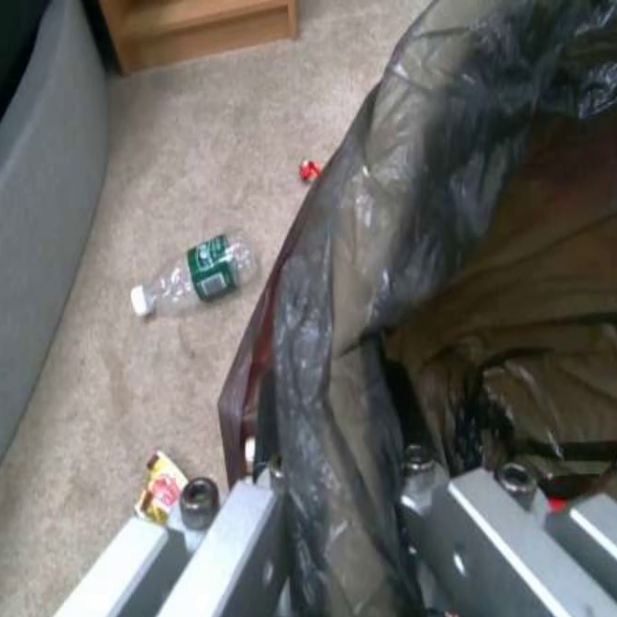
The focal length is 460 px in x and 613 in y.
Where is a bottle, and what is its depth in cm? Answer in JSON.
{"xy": [217, 266], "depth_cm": 67.1}
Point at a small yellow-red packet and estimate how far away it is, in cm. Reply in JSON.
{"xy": [158, 500], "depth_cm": 54.7}
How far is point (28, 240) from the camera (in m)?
0.645
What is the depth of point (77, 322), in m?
0.747
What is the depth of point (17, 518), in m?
0.602
